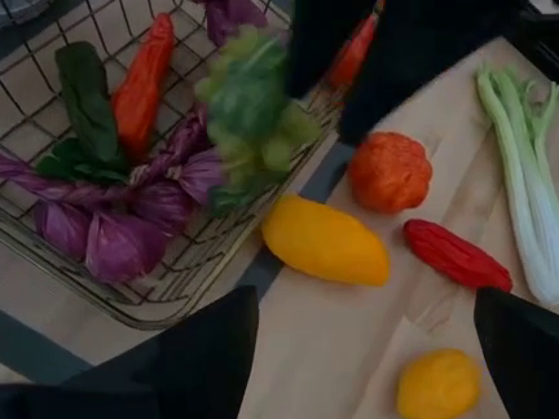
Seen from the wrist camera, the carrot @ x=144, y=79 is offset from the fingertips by 16 centimetres to the left.
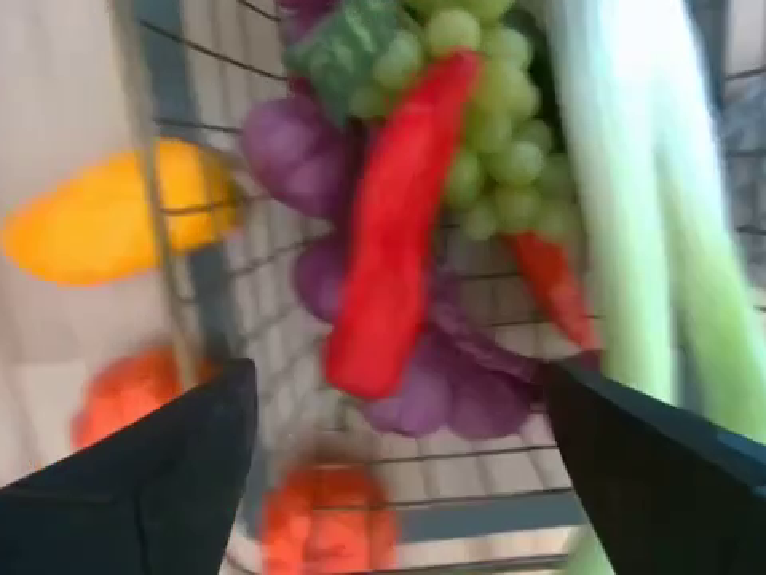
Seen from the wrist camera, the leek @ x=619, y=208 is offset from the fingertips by 8 centimetres to the right.
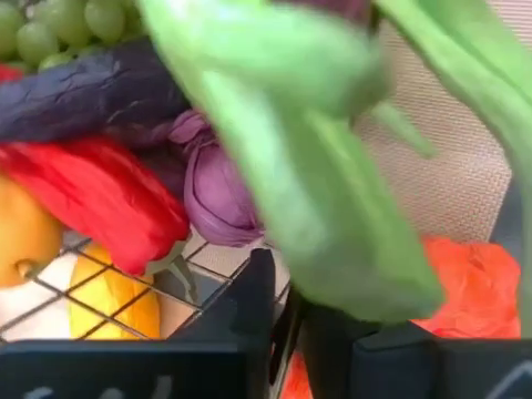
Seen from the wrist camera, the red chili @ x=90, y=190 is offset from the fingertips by 7 centimetres to the left.
